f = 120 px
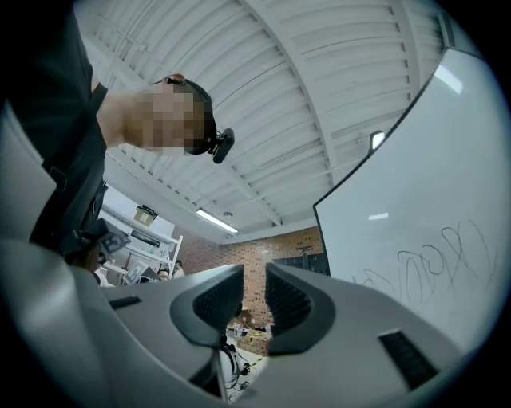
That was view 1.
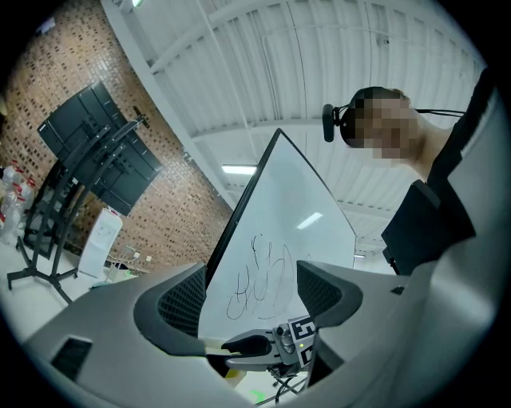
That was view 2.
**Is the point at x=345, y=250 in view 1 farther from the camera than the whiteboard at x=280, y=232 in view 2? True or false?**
true

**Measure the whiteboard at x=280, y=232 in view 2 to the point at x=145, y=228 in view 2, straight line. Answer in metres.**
2.28

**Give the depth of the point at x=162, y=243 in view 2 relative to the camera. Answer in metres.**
1.90

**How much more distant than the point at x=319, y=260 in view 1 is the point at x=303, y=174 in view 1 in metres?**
0.47

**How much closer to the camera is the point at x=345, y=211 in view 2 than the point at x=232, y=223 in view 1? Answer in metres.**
1.36

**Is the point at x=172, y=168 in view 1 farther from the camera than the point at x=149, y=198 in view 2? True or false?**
true

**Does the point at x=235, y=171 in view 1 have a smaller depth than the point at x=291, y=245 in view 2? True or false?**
false

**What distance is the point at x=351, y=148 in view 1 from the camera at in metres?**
1.53

